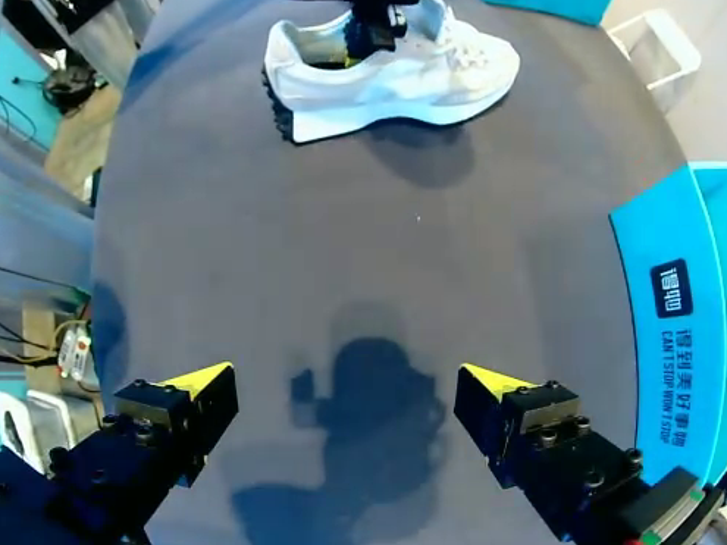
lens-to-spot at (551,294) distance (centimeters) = 27
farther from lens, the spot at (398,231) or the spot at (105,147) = spot at (105,147)
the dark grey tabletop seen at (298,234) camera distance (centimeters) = 29
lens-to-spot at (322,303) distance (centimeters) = 27
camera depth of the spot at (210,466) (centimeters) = 24
